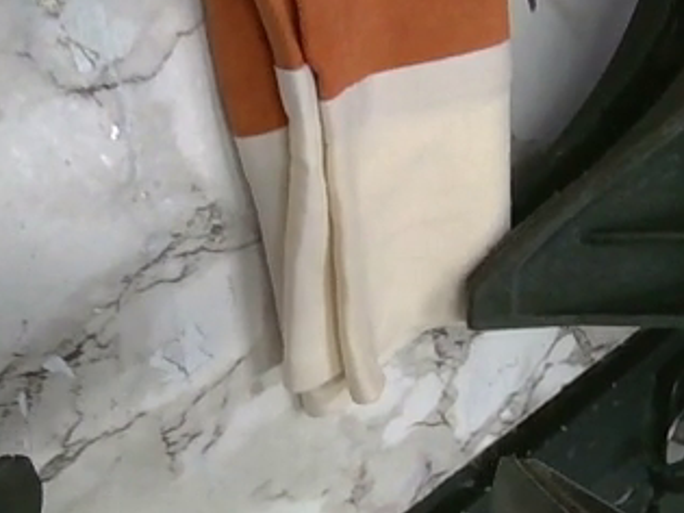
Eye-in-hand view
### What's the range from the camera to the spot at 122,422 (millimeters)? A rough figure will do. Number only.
177

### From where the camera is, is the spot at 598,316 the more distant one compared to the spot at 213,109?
yes

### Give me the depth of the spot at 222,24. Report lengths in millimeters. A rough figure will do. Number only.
168

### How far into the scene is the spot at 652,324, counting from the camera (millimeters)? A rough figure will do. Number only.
228

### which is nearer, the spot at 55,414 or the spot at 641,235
spot at 55,414

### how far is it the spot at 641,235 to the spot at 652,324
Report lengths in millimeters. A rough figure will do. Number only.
24

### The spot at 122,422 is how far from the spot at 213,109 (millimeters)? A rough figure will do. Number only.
68

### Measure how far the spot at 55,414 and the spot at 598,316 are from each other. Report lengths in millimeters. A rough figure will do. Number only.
141

